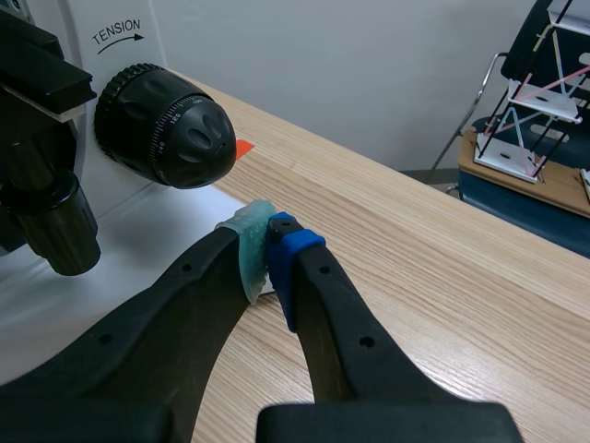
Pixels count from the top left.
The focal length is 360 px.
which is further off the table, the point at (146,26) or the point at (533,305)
The point at (146,26)

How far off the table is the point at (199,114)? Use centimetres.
14.2 cm

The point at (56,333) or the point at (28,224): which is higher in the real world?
The point at (28,224)

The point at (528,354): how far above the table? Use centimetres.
0.0 cm

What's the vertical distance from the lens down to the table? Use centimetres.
23.8 cm

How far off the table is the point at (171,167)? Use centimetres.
12.5 cm

